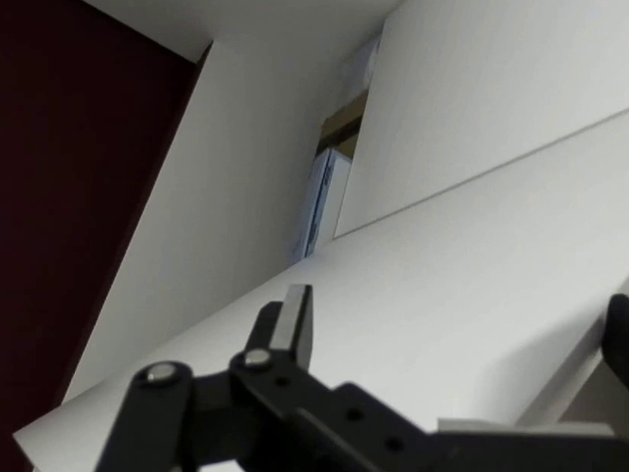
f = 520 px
Input: I'd like the distance from the camera to the surface at x=321, y=225. (Unit: feet) Leave out the unit.
Output: 3.4
Input: The surface at x=345, y=42 or the surface at x=359, y=107, which one's closer?
Output: surface at x=359, y=107
Input: camera to the surface at x=11, y=285 distance pls
(Unit: feet) Leave out the unit.
Output: 4.1
Input: How far are the surface at x=345, y=42 and the surface at x=180, y=214 from each other, in feet? Leave out the unit.
Output: 2.1
